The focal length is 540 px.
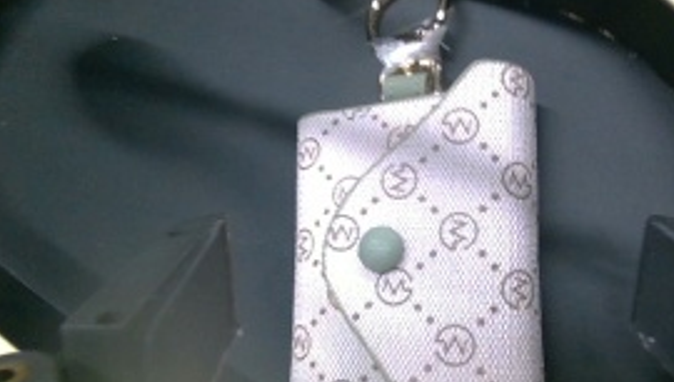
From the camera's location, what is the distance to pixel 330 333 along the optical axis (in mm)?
127

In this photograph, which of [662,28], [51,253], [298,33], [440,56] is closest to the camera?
[662,28]

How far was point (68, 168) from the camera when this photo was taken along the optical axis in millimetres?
210

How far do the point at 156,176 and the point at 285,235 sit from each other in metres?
0.057

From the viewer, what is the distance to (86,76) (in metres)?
0.216

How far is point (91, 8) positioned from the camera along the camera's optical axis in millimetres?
224

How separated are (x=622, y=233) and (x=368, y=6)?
10.0 centimetres

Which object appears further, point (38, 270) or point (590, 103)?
point (38, 270)

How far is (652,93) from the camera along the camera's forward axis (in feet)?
0.415

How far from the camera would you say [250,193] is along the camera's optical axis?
0.173m

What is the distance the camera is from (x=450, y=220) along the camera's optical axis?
0.116 m

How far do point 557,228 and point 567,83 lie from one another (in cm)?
3.8

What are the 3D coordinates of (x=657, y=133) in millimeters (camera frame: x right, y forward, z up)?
(77, 125, 14)

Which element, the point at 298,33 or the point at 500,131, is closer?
the point at 500,131

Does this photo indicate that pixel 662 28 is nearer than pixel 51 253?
Yes

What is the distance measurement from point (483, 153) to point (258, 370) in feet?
0.298

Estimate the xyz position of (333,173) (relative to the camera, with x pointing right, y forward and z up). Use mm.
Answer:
(-1, 133, 4)

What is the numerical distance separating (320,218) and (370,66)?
0.056 m

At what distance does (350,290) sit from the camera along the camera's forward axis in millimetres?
122

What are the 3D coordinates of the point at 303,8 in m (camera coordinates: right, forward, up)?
(-0.010, 0.180, 0.059)

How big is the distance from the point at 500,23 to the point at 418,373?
0.315ft

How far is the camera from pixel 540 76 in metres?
0.140

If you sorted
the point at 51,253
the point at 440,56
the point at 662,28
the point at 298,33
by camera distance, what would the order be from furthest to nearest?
the point at 51,253 > the point at 298,33 > the point at 440,56 > the point at 662,28
